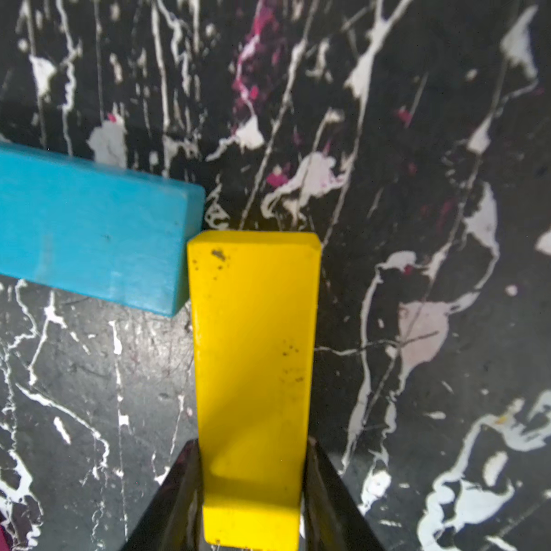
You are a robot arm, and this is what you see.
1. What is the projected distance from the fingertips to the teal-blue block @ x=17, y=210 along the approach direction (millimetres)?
Estimated 9 millimetres.
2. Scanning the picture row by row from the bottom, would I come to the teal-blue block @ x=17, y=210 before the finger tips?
No.
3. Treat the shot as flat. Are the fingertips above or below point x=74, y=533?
In the shot, the fingertips are above point x=74, y=533.
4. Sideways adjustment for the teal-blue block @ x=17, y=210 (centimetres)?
Approximately 5.7 centimetres to the left.
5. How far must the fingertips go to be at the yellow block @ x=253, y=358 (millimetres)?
Distance is 39 millimetres.
